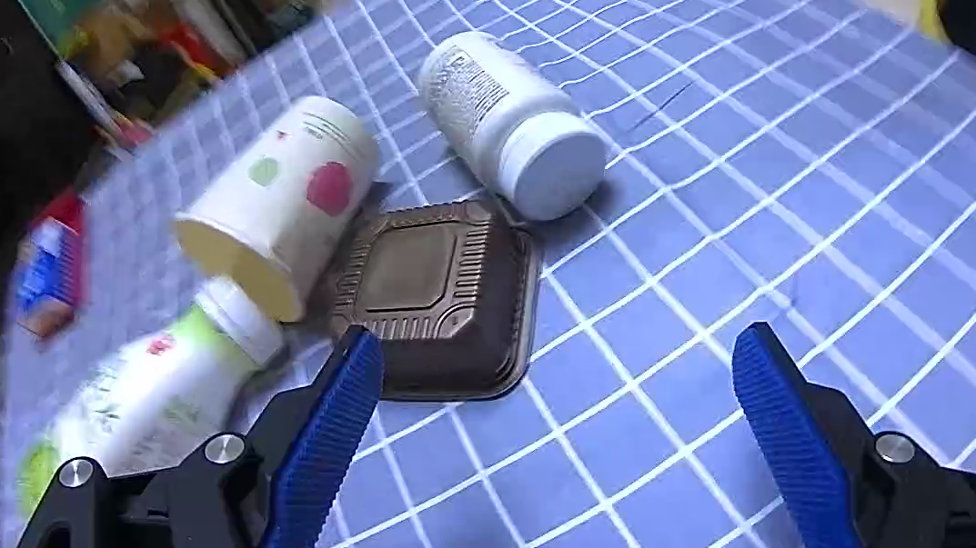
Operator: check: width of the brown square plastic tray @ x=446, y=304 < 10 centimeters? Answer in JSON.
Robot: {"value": true}
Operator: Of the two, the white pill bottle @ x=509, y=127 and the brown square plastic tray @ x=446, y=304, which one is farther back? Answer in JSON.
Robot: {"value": "white pill bottle"}
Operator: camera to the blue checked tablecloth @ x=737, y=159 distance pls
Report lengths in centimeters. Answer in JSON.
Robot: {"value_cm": 20.4}
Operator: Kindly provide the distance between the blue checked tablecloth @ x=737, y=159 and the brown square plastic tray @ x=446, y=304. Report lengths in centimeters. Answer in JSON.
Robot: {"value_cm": 11.9}
